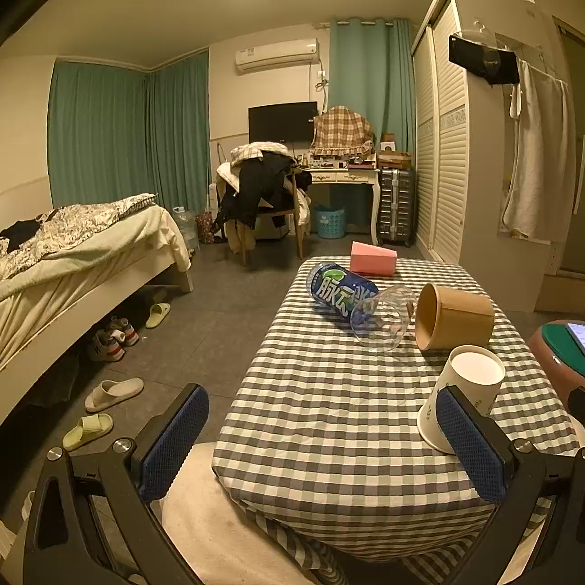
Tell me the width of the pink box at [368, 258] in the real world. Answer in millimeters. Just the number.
58

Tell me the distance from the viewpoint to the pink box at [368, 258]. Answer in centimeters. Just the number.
54.0

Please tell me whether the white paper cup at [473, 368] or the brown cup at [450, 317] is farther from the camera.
brown cup

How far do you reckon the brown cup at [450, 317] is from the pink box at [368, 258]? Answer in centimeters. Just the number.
27.5

